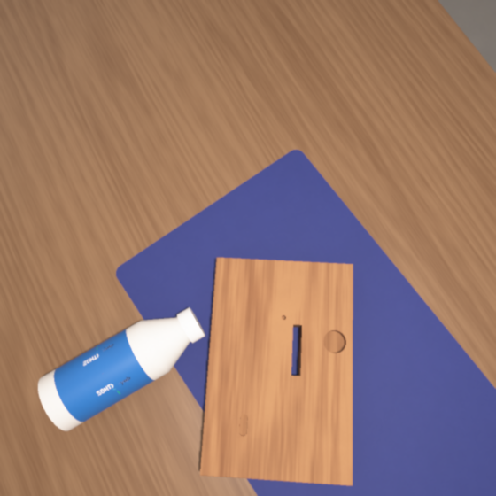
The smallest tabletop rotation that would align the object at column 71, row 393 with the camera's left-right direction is 30 degrees.
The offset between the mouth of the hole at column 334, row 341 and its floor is 1cm.
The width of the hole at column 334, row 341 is 2cm.
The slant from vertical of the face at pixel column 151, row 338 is 64 degrees.
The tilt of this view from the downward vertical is 15 degrees.
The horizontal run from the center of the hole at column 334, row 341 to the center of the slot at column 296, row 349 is 4cm.
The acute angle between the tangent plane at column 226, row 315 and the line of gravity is 90 degrees.
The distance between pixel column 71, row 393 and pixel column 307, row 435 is 21cm.
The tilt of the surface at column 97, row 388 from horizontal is 24 degrees.
